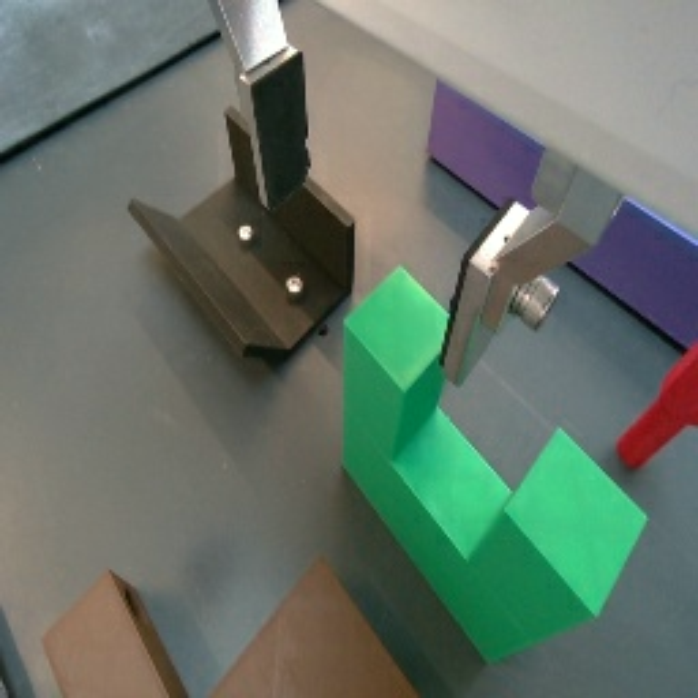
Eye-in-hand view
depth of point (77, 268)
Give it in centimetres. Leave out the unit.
29.5
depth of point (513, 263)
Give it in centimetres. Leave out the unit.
10.3
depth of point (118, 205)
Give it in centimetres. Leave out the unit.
32.2
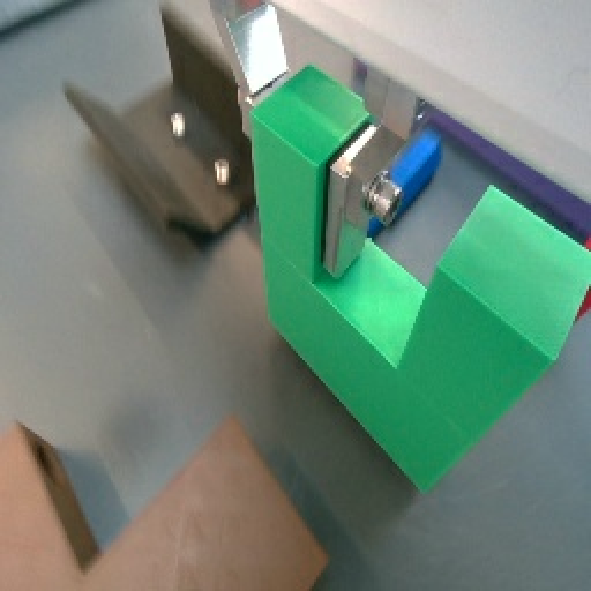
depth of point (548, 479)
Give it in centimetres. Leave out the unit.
17.8
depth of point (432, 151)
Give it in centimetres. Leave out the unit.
24.4
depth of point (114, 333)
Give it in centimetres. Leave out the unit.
20.6
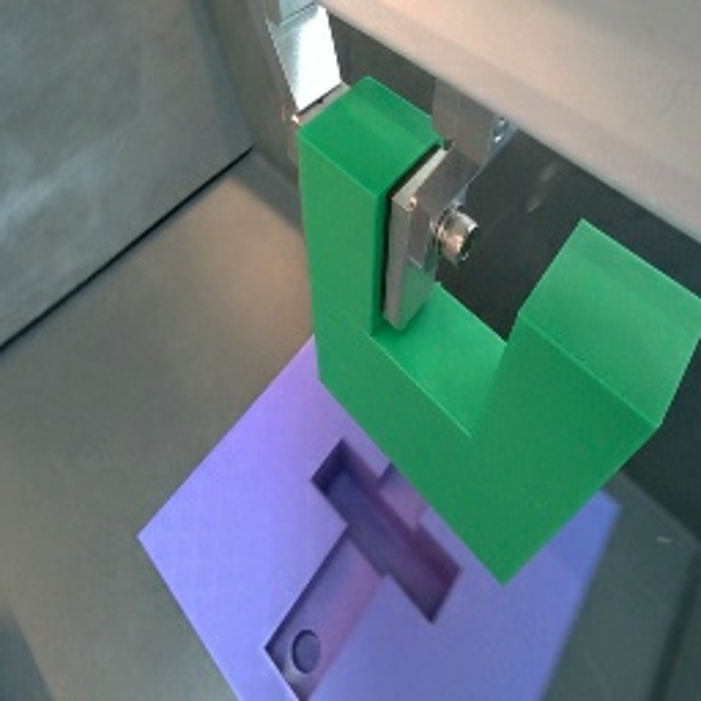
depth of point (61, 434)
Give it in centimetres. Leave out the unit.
36.3
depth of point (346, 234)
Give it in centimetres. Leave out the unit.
12.5
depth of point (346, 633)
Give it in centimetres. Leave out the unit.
27.4
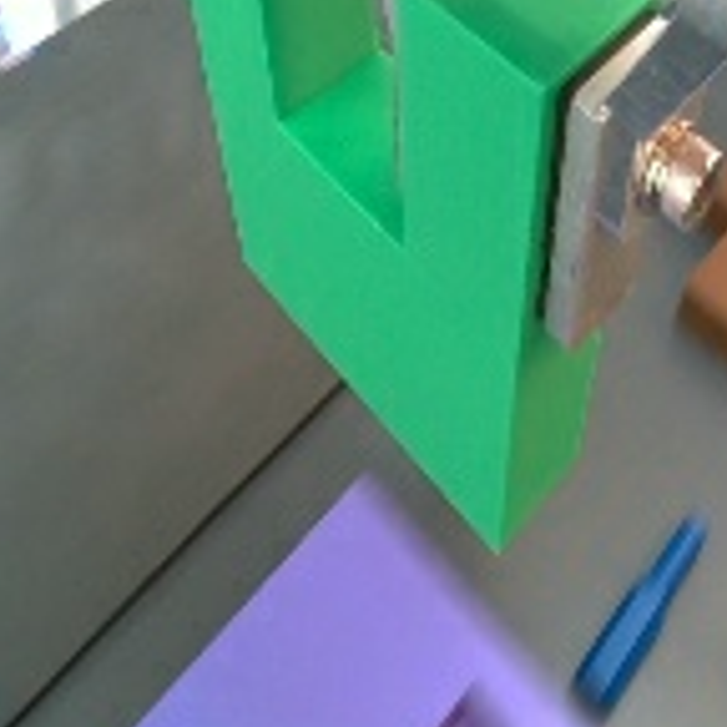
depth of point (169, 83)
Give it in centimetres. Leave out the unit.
45.0
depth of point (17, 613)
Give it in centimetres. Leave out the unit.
42.1
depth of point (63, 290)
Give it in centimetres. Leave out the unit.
43.0
